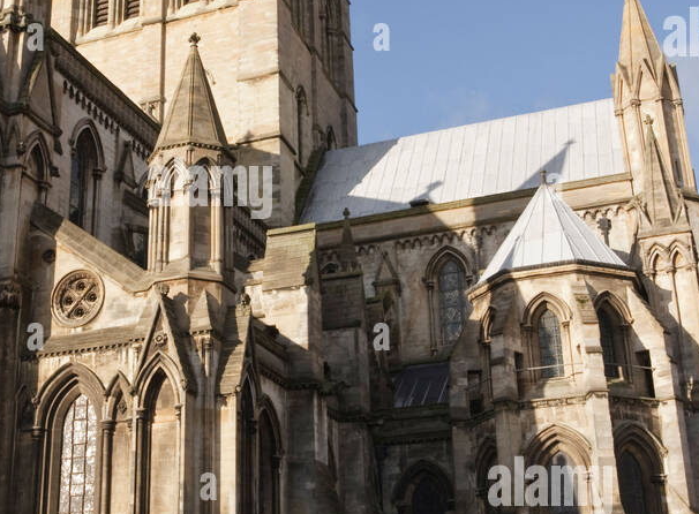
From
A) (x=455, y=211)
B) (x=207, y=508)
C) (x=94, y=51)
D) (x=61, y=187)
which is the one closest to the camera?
(x=207, y=508)

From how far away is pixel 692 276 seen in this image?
28844mm

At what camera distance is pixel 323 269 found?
105 ft

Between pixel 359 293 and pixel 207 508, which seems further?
pixel 359 293

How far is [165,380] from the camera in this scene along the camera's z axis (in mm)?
20805

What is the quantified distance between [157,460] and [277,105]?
19.7 m

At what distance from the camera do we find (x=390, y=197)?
3849 centimetres

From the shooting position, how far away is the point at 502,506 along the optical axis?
25.4m

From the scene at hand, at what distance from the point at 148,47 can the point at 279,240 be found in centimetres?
1544

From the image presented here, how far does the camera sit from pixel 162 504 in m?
20.2

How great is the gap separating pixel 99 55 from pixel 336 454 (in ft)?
69.7

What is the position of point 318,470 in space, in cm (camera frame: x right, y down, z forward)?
(-69, 469, 2435)

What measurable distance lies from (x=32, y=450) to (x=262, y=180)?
17176 mm

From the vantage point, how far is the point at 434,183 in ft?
126

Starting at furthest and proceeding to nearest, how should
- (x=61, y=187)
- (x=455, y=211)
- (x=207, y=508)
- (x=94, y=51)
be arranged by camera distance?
(x=94, y=51) → (x=455, y=211) → (x=61, y=187) → (x=207, y=508)

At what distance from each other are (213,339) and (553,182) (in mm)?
17191

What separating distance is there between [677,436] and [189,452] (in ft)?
38.6

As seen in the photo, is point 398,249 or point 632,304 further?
point 398,249

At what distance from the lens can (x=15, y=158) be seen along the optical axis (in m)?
23.0

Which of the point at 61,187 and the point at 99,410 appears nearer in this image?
the point at 99,410

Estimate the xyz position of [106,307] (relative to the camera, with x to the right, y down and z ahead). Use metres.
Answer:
(-4.97, 1.03, 22.22)

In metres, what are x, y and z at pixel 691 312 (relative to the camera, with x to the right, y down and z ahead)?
(8.33, 1.37, 28.41)

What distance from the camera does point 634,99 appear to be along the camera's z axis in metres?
32.7
